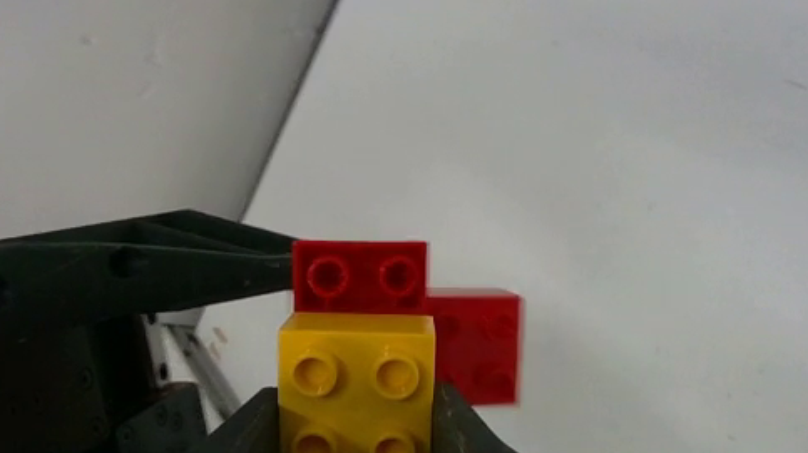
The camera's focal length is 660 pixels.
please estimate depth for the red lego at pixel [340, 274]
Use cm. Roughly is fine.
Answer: 15 centimetres
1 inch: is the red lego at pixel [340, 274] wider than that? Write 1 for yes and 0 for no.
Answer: 0
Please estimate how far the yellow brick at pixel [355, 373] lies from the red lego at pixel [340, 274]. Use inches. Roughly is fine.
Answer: 1 inch
